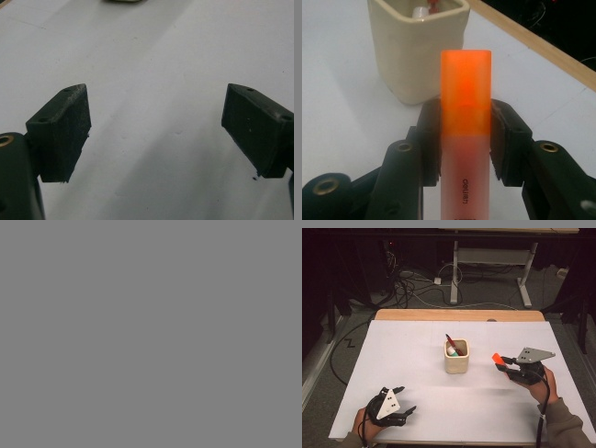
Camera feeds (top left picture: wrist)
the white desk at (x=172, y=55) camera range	0.166 meters
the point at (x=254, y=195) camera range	0.099 meters
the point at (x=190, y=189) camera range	0.109 meters
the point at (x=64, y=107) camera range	0.082 meters
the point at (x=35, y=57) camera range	0.221 meters
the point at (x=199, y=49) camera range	0.161 meters
